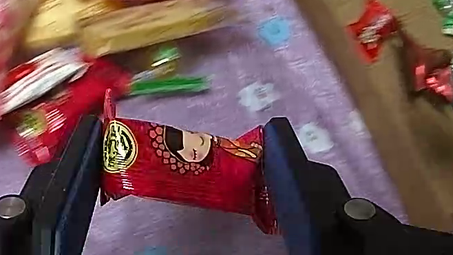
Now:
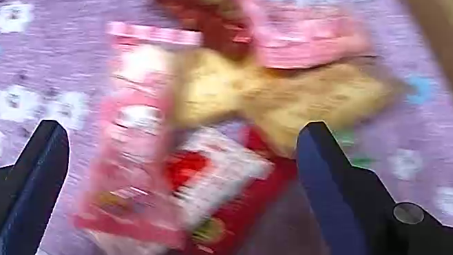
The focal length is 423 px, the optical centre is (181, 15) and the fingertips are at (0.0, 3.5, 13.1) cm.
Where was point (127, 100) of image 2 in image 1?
out of view
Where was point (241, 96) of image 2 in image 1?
[77, 20]
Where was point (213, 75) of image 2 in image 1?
[59, 6]
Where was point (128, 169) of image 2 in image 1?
out of view
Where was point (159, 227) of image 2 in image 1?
out of view
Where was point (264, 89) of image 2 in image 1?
[98, 14]
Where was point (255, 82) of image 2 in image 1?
[94, 11]
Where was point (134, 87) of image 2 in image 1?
out of view
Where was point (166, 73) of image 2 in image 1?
out of view
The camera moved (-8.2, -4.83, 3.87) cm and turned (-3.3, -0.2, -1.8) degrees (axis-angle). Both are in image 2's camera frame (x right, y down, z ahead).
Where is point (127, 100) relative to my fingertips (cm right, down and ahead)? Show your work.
Match in image 1: out of view, so can't triangulate
Depth ≈ 16.1 cm
Right of the camera = (x − centre x) × depth ÷ focal length = (127 − 181) × 16.1 ÷ 423 = -2.1 cm
Down from the camera = (y − centre y) × depth ÷ focal length = (100 − 15) × 16.1 ÷ 423 = 3.2 cm
From the fingertips = (right, down, depth) − fingertips = (-2.1, 3.2, 16.1) − (0.0, 3.5, 13.1) = (-2.1, -0.3, 3.0) cm
Between the fingers? no
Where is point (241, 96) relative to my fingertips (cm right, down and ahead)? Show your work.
Match in image 1: (77, 20)
Lens distortion: small
Corrected for the turn = (77, 20) rotated by (3.3, 0.2, 1.8) degrees = (79, -8)
Shift in x = 79 − 241 = -162 px
Pixels from centre = 79 − 181 = -102 px
Depth = (focal length × move right − pixels from centre × move ahead) ÷ shift = (423 × (-8.2) − (-102) × 3.87) ÷ (-162) = (-3468.6 − (-394.74)) ÷ (-162) = -3073.86 ÷ (-162) = 19.0 cm
Right of the camera = (x − centre x) × depth ÷ focal length = (241 − 181) × 19.0 ÷ 423 = 2.7 cm
Down from the camera = (y − centre y) × depth ÷ focal length = (96 − 15) × 19.0 ÷ 423 = 3.6 cm
From the fingertips = (right, down, depth) − fingertips = (2.7, 3.6, 19.0) − (0.0, 3.5, 13.1) = (2.7, 0.1, 5.9) cm
Between the fingers? no
